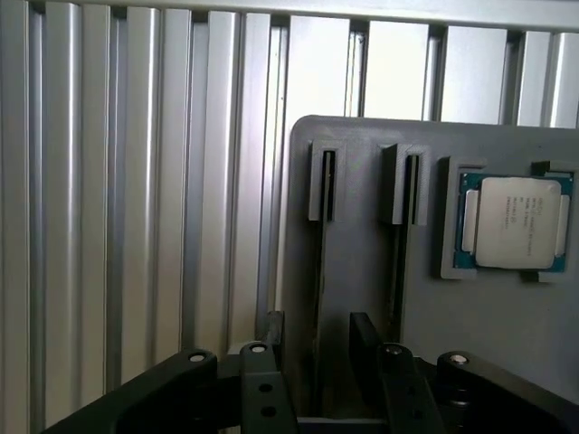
is the square silver processor chip at (x=517, y=225) thinner than 1.7 centimetres across
no

How far from the camera would you say the square silver processor chip at (x=517, y=225) is? Tell me briefly.
16.3 centimetres.

